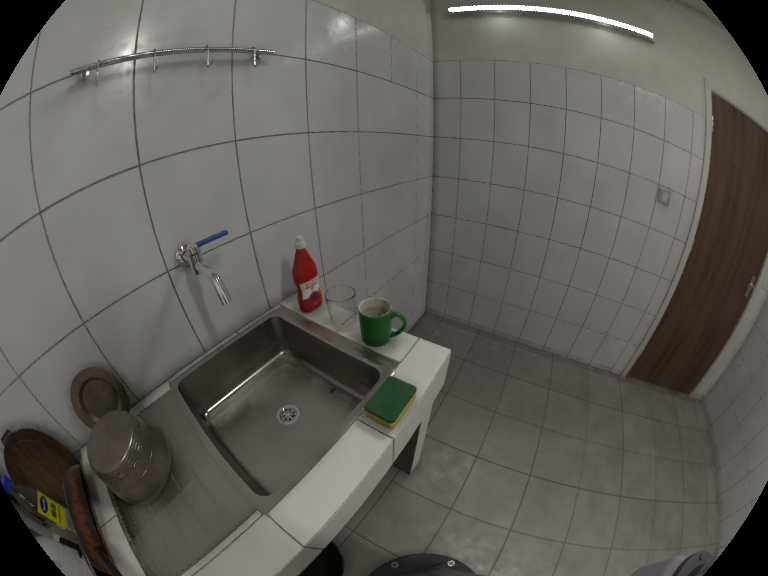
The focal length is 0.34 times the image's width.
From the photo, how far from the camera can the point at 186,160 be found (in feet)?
1.344

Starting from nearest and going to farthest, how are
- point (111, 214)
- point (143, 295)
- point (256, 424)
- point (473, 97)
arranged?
1. point (111, 214)
2. point (143, 295)
3. point (256, 424)
4. point (473, 97)

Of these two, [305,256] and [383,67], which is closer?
[305,256]

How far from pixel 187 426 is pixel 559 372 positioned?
1.913 m

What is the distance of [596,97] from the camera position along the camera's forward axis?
29.05 inches

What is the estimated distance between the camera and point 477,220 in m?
1.481

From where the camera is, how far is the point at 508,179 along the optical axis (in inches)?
49.51

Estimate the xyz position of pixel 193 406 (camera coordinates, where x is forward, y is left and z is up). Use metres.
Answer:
(0.508, 0.507, -0.316)

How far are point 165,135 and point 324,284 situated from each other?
0.728m

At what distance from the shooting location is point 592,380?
1.286 meters

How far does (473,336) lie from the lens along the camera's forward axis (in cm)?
177.4

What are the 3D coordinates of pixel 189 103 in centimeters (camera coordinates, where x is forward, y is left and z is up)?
(35.4, 43.2, 41.0)

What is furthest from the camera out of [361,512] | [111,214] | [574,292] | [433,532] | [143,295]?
[574,292]

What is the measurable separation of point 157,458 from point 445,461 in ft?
3.766

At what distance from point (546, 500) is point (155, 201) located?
1.742 meters

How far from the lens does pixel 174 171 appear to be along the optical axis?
395 millimetres

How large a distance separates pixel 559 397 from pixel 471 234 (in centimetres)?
117.8

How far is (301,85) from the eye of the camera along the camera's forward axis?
57.7cm

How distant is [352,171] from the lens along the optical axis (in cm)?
89.9

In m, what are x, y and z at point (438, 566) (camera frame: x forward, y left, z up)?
(0.502, -0.188, -0.958)

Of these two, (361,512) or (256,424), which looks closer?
(256,424)

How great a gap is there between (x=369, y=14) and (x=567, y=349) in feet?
7.256

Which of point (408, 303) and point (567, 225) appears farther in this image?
point (408, 303)
